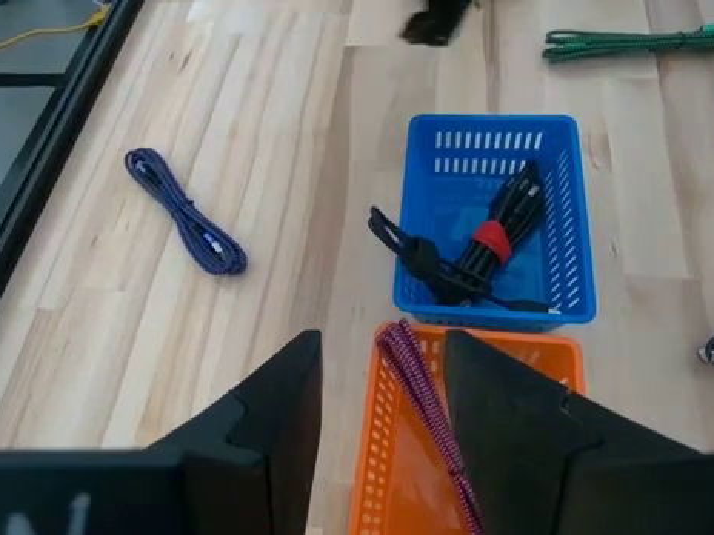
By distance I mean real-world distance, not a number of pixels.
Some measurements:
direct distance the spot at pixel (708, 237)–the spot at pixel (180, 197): 40.1 centimeters
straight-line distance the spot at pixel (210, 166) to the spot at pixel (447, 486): 31.9 centimeters
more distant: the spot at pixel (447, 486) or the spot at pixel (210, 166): the spot at pixel (210, 166)
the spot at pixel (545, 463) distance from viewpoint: 6.4 centimeters
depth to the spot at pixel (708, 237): 35.7 centimeters
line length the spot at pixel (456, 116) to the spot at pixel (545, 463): 32.9 centimeters
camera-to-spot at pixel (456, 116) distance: 36.1 centimeters
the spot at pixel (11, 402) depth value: 35.5 centimeters
